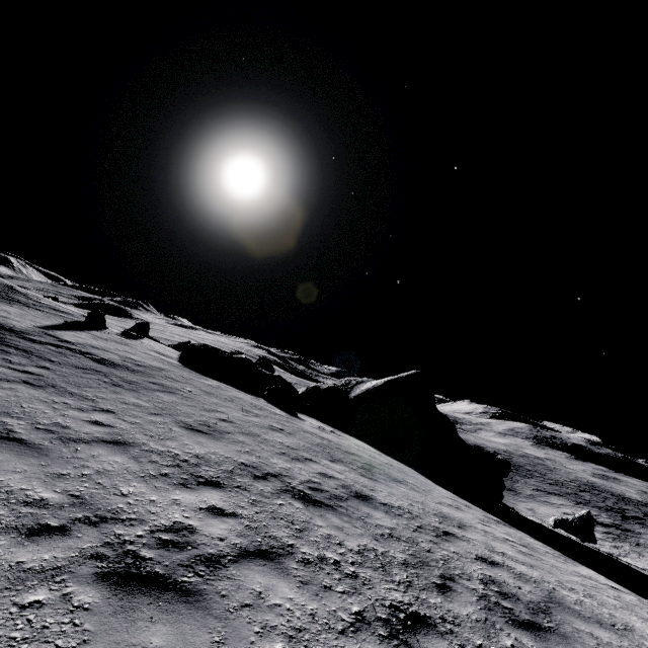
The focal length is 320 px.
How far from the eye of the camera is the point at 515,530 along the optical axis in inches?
454

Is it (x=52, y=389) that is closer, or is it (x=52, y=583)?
(x=52, y=583)

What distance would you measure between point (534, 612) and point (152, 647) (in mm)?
6140

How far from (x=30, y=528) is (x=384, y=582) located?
4.83 m

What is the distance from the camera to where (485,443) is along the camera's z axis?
219 ft

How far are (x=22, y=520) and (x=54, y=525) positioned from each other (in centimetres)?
34

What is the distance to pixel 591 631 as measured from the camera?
5.55 metres

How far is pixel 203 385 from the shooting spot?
16.1 m

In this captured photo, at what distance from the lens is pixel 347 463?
37.8 ft

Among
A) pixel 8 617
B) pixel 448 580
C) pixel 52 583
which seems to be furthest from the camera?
pixel 448 580

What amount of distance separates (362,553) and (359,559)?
0.25 metres

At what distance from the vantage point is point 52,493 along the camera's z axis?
15.0ft

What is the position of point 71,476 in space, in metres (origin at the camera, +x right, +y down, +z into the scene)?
(-4.01, 2.42, 5.14)

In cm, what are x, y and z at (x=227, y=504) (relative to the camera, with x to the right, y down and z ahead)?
(-174, 325, 582)

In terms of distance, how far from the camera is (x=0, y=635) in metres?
2.65

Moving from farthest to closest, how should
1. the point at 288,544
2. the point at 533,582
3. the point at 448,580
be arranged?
the point at 533,582 → the point at 448,580 → the point at 288,544

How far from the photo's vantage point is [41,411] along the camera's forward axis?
720 centimetres

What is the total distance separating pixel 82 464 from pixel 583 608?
32.0ft

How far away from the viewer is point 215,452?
804 cm

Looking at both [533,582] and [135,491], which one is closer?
[135,491]

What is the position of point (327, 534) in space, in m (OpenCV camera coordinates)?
(0.06, 3.85, 5.94)

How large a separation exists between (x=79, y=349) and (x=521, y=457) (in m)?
73.4

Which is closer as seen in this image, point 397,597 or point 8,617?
point 8,617
